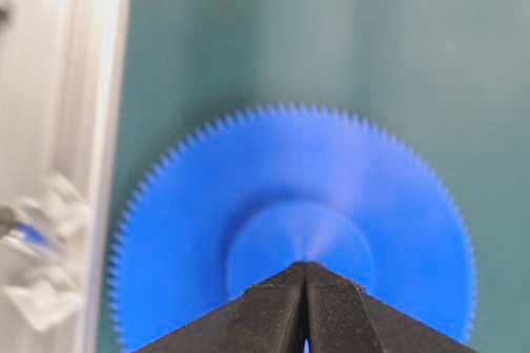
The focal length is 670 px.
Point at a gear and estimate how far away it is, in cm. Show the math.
Position in the image: (294, 179)
Opposite edges: (119, 232), (463, 221)
Apparent size = sqrt((463 - 119)^2 + (232 - 221)^2) = 344 px
True size: about 15.3 cm
Depth = focal length * true size / apparent size = 670 * 15.3 / 344 = 29.8 cm
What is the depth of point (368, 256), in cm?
29.1
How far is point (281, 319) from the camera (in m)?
0.119
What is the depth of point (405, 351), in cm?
10.1
